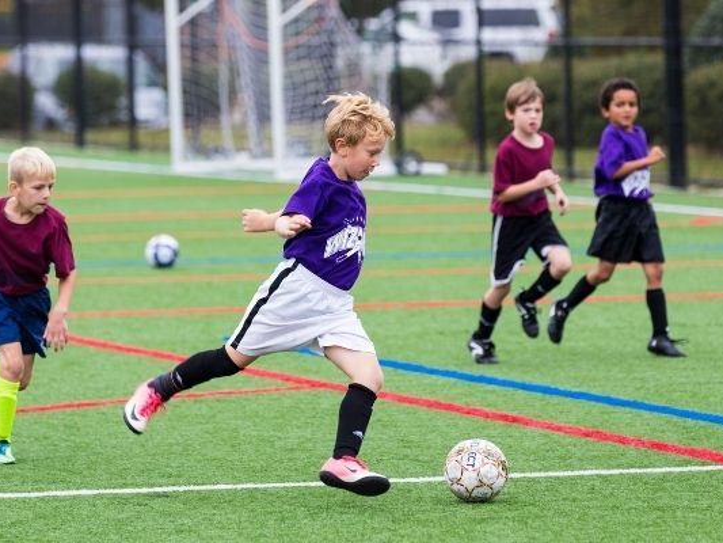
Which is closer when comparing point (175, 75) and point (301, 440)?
point (301, 440)

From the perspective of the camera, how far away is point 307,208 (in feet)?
25.5

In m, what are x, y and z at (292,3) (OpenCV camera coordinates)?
(-1.02, -3.97, 28.96)

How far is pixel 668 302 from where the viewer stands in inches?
559

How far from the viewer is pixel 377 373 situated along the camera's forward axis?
784 centimetres

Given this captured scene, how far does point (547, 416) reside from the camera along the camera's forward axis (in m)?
9.59

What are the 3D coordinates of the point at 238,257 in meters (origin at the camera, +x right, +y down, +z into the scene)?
(-1.14, -0.13, 17.99)

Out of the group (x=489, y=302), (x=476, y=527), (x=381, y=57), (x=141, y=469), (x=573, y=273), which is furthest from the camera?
(x=381, y=57)

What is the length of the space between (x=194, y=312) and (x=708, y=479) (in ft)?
22.2

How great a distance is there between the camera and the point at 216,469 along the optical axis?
27.4 ft

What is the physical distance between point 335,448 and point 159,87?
30641mm

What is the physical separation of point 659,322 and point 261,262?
21.2ft

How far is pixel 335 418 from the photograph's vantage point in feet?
31.6

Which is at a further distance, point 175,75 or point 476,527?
point 175,75

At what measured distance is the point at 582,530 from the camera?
7026 mm

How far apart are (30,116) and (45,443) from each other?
31348 mm

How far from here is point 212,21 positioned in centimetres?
3062

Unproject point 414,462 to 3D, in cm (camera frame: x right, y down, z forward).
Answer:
(23, 82, 840)

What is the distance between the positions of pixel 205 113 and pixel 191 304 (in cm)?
1619

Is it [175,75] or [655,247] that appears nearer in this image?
[655,247]

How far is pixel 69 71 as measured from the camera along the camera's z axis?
129ft

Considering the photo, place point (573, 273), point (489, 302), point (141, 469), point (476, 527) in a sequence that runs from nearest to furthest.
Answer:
point (476, 527) < point (141, 469) < point (489, 302) < point (573, 273)

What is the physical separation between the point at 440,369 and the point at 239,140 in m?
19.4
